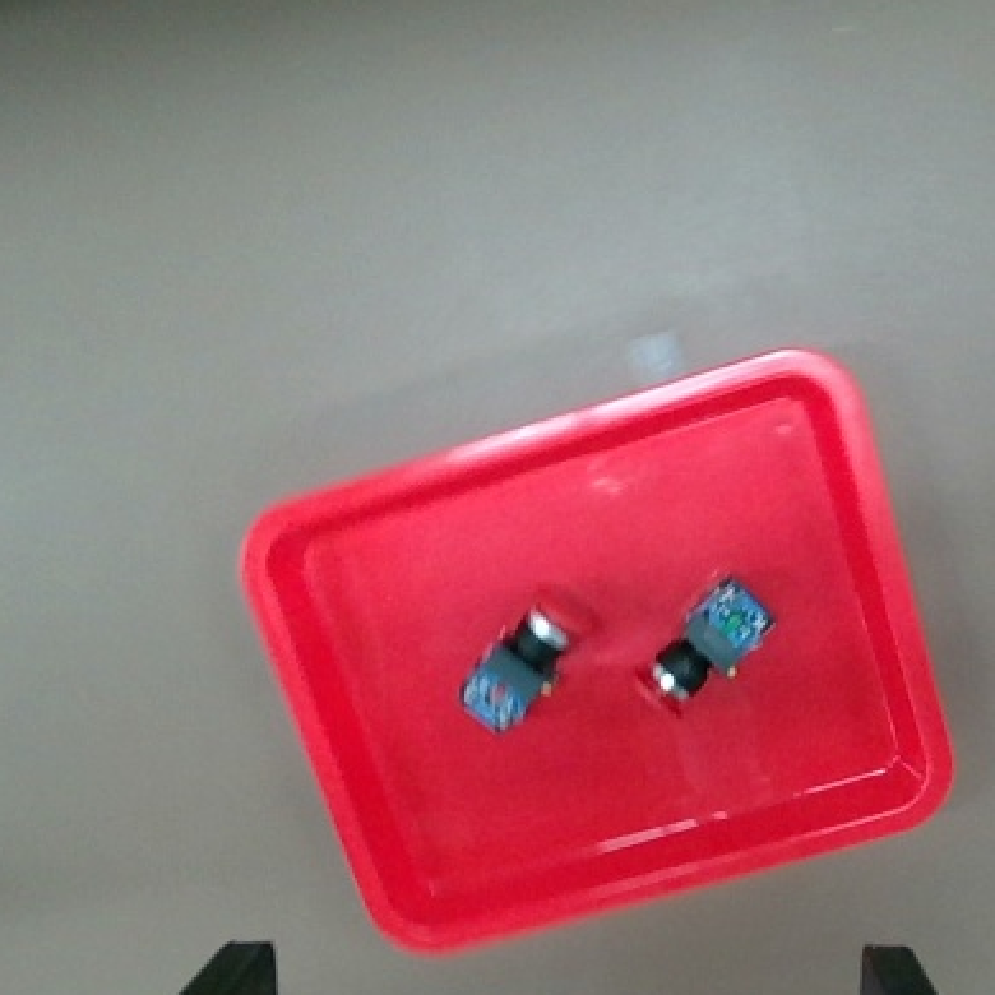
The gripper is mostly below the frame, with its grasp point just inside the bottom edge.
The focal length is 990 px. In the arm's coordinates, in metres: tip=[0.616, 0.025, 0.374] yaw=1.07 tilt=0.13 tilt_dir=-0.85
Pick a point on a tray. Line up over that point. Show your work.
Tray: pixel (577, 432)
Spot straight below the gripper: (647, 559)
Error right in the picture ≈ -0.034 m
Error up in the picture ≈ 0.070 m
Picture right, in the arm's axes = (cos(yaw), sin(yaw)) = (cos(1.07), sin(1.07)) = (0.480, 0.877)
Picture up, in the arm's axes = (-sin(yaw), cos(yaw)) = (-0.877, 0.480)
Move = error right × picture right + error up × picture up = -0.034 × (0.480, 0.877) + 0.070 × (-0.877, 0.480) = (-0.078, 0.004) m
New position = tip + move = (0.616, 0.025) + (-0.078, 0.004) = (0.538, 0.029) m
Length of the move = √((-0.078)² + 0.004²) = 0.078 m
Lined up before the move (within 0.02 m)? 0.078 ≥ 0.02, so no
